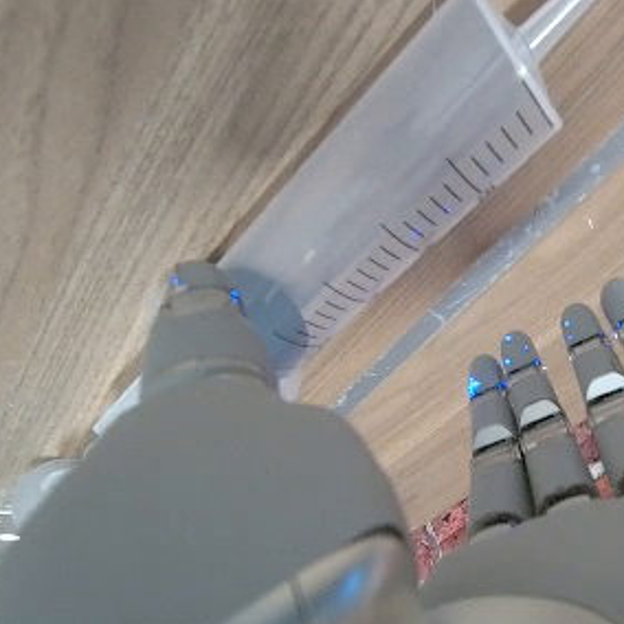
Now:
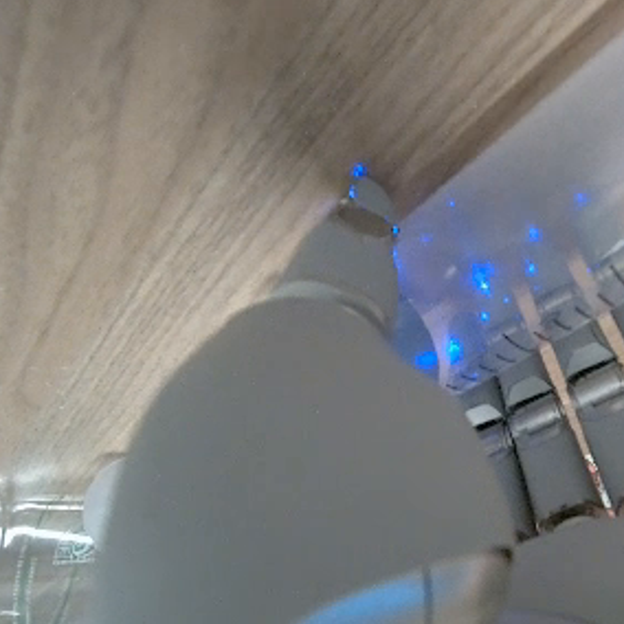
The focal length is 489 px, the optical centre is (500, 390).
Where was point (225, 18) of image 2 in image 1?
[105, 76]
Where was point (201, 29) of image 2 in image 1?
[90, 84]
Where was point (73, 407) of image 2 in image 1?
[21, 404]
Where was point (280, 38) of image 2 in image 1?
[145, 87]
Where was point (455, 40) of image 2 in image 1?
[269, 82]
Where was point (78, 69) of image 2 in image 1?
[9, 114]
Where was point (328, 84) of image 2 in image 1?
[185, 116]
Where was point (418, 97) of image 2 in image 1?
[253, 122]
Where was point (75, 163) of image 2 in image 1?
[11, 182]
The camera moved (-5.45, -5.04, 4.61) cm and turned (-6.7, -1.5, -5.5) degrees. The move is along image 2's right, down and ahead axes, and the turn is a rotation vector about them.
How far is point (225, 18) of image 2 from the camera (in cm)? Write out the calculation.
In image 1: (105, 76)
Lens distortion: small, but non-square pixels can throw off triangulation
Depth by eye ~ 9.6 cm
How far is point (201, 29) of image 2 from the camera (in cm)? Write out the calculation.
In image 1: (90, 84)
Lens distortion: small, but non-square pixels can throw off triangulation
Depth by eye ~ 9.6 cm
